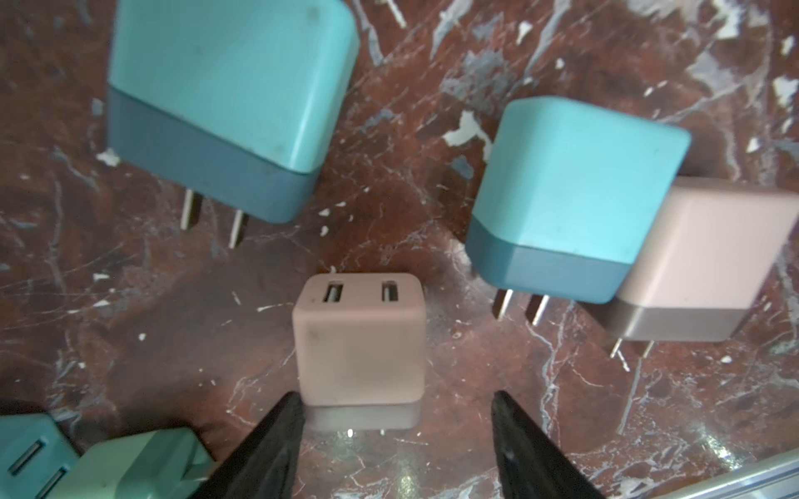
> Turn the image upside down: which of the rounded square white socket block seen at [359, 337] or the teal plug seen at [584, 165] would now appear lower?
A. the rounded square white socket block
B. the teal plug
B
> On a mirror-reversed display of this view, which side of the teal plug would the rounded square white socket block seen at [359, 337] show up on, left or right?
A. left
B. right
B
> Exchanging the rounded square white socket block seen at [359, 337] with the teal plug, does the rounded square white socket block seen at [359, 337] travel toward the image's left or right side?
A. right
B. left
A
